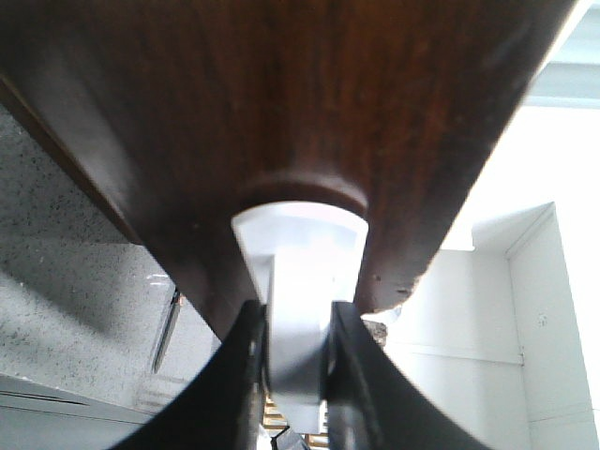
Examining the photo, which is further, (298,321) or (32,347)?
(32,347)

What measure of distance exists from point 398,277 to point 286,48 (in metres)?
0.083

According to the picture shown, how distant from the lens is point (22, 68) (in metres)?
0.073

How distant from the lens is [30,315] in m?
0.272

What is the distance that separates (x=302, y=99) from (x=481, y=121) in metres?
0.030

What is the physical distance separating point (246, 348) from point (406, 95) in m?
0.053

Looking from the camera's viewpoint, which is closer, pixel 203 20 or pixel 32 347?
pixel 203 20

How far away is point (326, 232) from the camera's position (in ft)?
0.320

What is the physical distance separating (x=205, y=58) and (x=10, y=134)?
0.228 metres

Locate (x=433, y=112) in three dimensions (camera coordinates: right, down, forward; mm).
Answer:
(22, -15, 77)

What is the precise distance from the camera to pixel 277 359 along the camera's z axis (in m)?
0.098

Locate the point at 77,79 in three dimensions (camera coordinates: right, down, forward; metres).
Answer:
(-0.036, -0.020, 0.074)

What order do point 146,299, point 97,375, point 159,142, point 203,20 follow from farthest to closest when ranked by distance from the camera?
1. point 146,299
2. point 97,375
3. point 159,142
4. point 203,20

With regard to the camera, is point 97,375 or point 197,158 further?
point 97,375

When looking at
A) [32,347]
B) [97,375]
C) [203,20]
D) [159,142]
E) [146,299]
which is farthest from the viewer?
[146,299]

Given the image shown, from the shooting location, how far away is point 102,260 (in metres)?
0.352

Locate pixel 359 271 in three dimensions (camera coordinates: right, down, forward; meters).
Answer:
(0.016, 0.019, 0.128)

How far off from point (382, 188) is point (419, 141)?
1.5 centimetres

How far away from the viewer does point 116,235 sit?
0.372m

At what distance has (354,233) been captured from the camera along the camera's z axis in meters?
0.099

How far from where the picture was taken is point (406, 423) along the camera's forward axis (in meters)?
0.064

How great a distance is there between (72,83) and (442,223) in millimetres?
79

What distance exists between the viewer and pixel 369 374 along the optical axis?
3.02 inches
